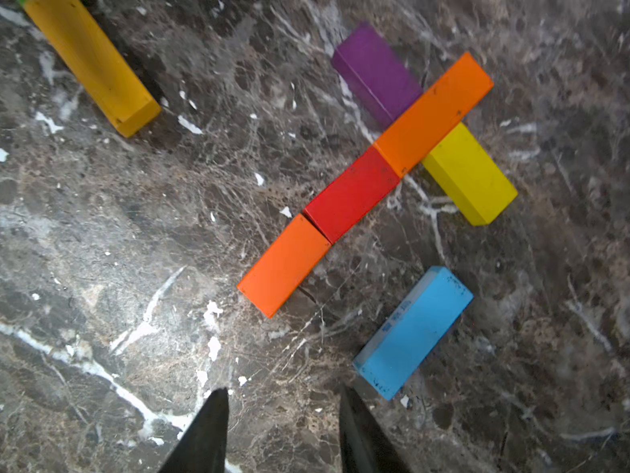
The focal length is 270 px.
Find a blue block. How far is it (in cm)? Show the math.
Location: (415, 332)
Opposite edges: (369, 383), (456, 276)
Span in pixels = sqrt((456 - 369)^2 + (383 - 276)^2) = 138 px
Physical span ≈ 8.7 cm
Depth = focal length * physical span / span in pixels = 270 * 8.7 / 138 = 17.0 cm
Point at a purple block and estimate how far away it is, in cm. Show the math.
Location: (376, 74)
Opposite edges: (345, 40), (405, 111)
Span in pixels = sqrt((405 - 345)^2 + (111 - 40)^2) = 93 px
Physical span ≈ 5.9 cm
Depth = focal length * physical span / span in pixels = 270 * 5.9 / 93 = 17.1 cm
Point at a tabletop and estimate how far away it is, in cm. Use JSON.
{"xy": [64, 271], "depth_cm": 18.0}
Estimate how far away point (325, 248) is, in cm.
17.5
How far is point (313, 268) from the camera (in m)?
0.189
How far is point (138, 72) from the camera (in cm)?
18.4
